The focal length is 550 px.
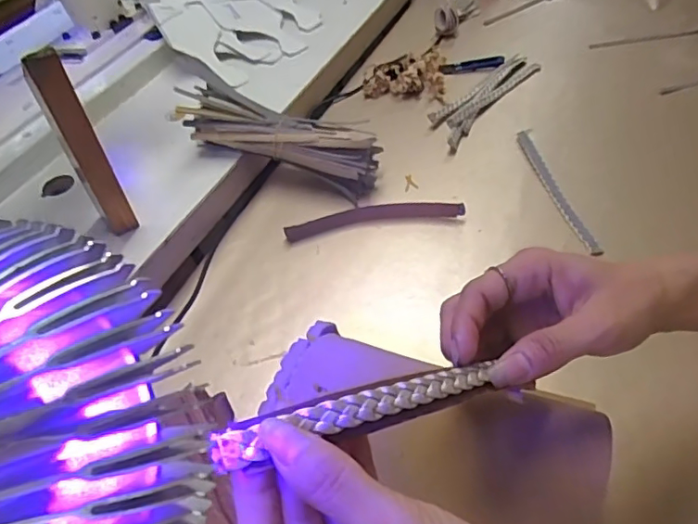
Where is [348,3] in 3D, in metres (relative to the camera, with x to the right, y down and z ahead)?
(-0.001, -0.396, 0.850)

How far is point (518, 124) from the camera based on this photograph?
0.655 metres

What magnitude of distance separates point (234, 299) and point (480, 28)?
1.890 feet

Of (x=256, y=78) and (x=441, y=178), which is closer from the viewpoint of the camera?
(x=441, y=178)

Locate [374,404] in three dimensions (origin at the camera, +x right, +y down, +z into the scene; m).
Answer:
(0.010, 0.057, 0.219)

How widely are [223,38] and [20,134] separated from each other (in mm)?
284

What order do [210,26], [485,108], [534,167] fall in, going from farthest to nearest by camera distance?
[210,26] → [485,108] → [534,167]

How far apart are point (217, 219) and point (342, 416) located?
423mm

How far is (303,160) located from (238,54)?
9.75 inches

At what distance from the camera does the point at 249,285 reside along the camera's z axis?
541 mm

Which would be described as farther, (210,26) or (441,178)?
(210,26)

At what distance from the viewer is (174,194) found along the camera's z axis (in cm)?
60.1

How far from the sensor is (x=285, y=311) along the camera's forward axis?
1.713ft

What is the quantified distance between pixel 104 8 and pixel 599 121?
0.691 meters

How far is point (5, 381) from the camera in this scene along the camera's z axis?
3.89 inches

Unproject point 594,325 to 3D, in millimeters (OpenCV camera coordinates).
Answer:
(121, 31, 267)

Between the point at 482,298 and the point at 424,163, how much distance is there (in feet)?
1.243

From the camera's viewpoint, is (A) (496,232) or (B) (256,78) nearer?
(A) (496,232)

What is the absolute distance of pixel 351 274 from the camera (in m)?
0.549

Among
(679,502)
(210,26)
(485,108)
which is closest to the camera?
(679,502)

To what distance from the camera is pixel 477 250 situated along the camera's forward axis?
0.549m

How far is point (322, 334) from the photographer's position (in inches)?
14.78

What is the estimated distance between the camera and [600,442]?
29.7 cm
